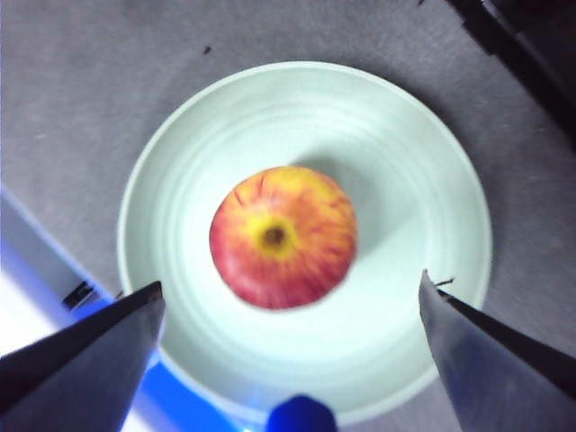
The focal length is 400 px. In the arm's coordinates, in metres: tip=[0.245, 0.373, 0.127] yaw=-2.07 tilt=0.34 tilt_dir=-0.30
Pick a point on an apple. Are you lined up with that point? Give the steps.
Apple: pixel (283, 236)
Going straight down, the gripper lands at: (300, 270)
Error right in the image ≈ -0.008 m
Error up in the image ≈ 0.015 m
Image right, in the arm's axes = (cos(yaw), sin(yaw)) = (cos(-2.07), sin(-2.07)) = (-0.479, -0.878)
Image up, in the arm's axes = (-sin(yaw), cos(yaw)) = (0.878, -0.479)
Move = error right × image right + error up × image up = -0.008 × (-0.479, -0.878) + 0.015 × (0.878, -0.479) = (0.017, 0.000) m
Target = tip + move = (0.245, 0.373) + (0.017, 0.000) = (0.262, 0.373) m
Distance to move = √(0.017² + 0.000²) = 0.017 m
Lined up (within 0.02 m)? 0.017 < 0.02, so yes
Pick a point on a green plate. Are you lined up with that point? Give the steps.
Green plate: pixel (180, 207)
Going straight down, the gripper lands at: (300, 270)
Error right in the image ≈ -0.074 m
Error up in the image ≈ 0.025 m
Image right, in the arm's axes = (cos(yaw), sin(yaw)) = (cos(-2.07), sin(-2.07)) = (-0.479, -0.878)
Image up, in the arm's axes = (-sin(yaw), cos(yaw)) = (0.878, -0.479)
Move = error right × image right + error up × image up = -0.074 × (-0.479, -0.878) + 0.025 × (0.878, -0.479) = (0.057, 0.053) m
Target = tip + move = (0.245, 0.373) + (0.057, 0.053) = (0.302, 0.426) m
Distance to move = √(0.057² + 0.053²) = 0.078 m
Lined up (within 0.02 m)? 0.078 ≥ 0.02, so no
